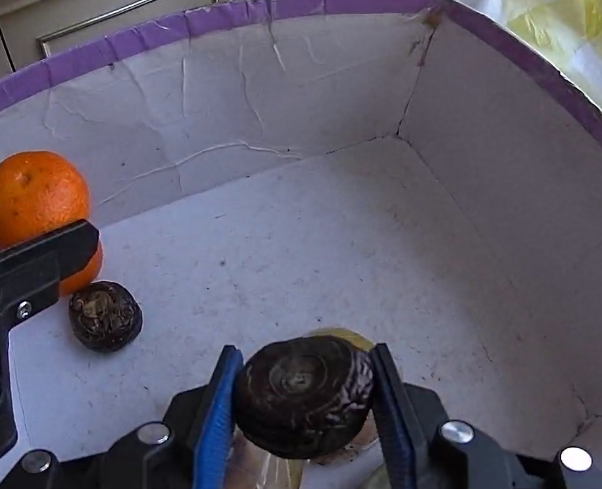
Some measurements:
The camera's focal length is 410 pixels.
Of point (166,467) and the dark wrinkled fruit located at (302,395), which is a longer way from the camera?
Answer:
The dark wrinkled fruit located at (302,395).
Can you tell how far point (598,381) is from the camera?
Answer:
17.5 cm.
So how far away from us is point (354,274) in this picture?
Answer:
22.5 cm.
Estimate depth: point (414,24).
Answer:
20.1 cm.
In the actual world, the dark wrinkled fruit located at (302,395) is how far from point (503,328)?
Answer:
16.5 cm.
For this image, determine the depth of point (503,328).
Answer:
21.2 cm.
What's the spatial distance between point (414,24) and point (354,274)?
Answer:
14.8 cm.
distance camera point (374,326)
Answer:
21.0 cm.
